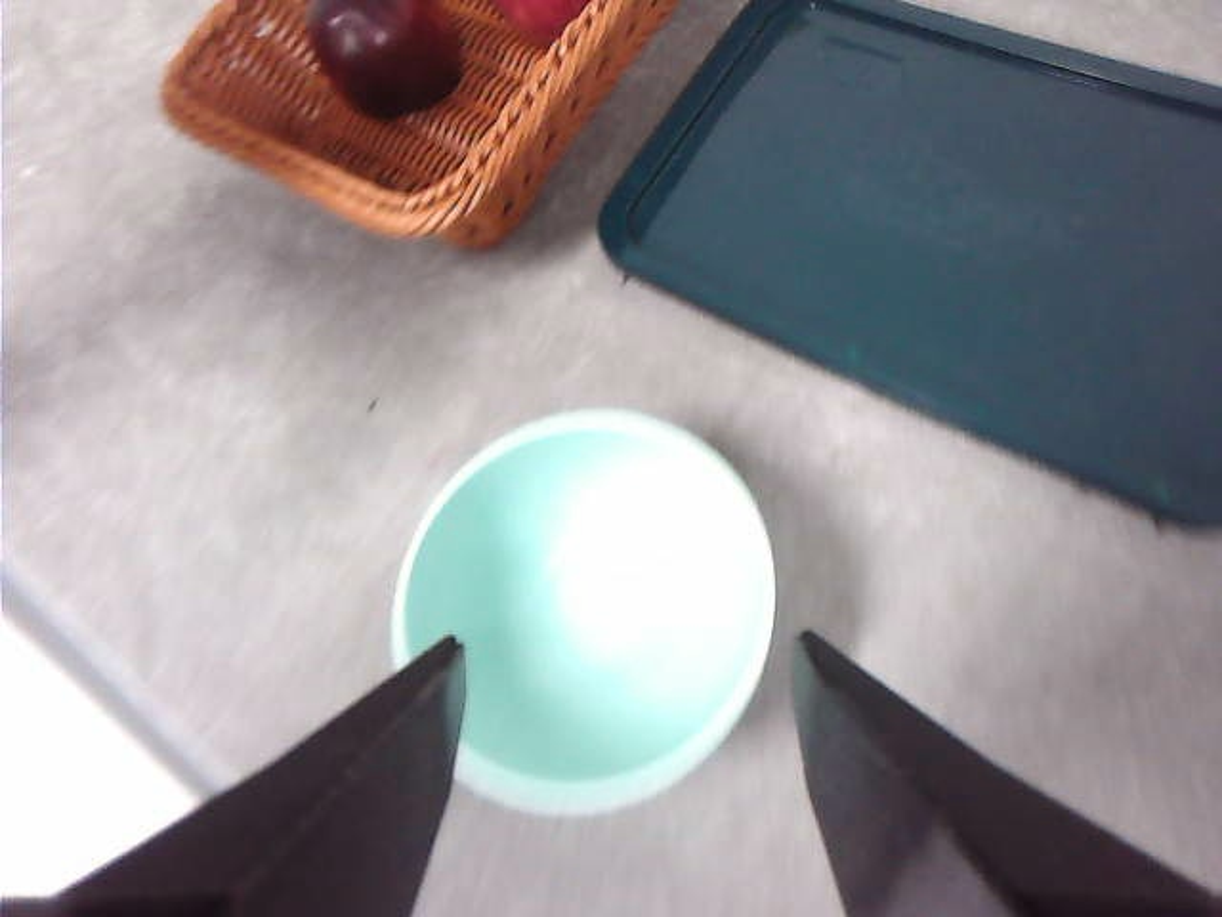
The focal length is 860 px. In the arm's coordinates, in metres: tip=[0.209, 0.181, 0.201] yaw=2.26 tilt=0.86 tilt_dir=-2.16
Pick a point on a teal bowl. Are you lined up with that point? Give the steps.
Teal bowl: pixel (587, 606)
Where the gripper would land if lowered vertically: (798, 779)
Gap right in the picture ≈ -0.072 m
Gap up in the picture ≈ 0.059 m
Picture right, in the arm's axes = (cos(yaw), sin(yaw)) = (cos(2.26), sin(2.26)) = (-0.636, 0.772)
Picture up, in the arm's axes = (-sin(yaw), cos(yaw)) = (-0.772, -0.636)
Move = gap right × picture right + gap up × picture up = -0.072 × (-0.636, 0.772) + 0.059 × (-0.772, -0.636) = (0.000, -0.093) m
New position = tip + move = (0.209, 0.181) + (0.000, -0.093) = (0.209, 0.088) m
Length of the move = √(0.000² + (-0.093)²) = 0.093 m
Lined up (within 0.02 m)? 0.093 ≥ 0.02, so no
